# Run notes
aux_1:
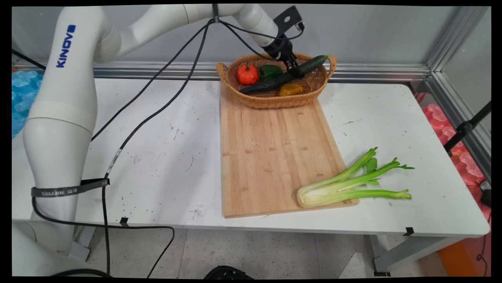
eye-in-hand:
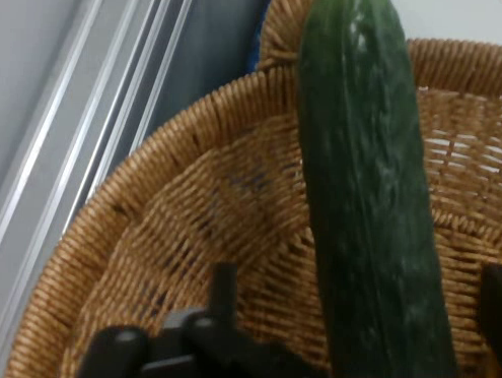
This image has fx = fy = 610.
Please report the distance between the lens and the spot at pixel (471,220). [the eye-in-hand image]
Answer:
About 25.9 centimetres.
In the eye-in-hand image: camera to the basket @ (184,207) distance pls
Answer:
That's 25.5 centimetres.
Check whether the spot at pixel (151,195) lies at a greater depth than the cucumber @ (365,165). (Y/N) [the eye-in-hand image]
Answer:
Y.
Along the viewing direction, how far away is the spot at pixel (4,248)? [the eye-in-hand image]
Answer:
The depth is 39.9 centimetres.
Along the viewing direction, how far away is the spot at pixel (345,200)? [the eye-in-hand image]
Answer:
About 18.3 centimetres from the camera.
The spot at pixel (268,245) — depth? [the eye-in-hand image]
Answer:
Roughly 27.2 centimetres from the viewpoint.
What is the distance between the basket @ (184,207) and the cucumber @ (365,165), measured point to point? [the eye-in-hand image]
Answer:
roughly 9.7 centimetres
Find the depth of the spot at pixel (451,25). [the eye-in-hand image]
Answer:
I'd estimate 40.9 centimetres.
